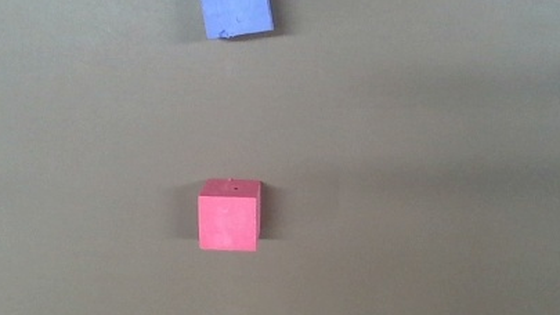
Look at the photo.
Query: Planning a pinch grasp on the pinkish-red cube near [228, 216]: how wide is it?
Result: I'd put it at 0.064 m.
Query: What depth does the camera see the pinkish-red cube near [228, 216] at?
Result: The depth is 0.550 m.
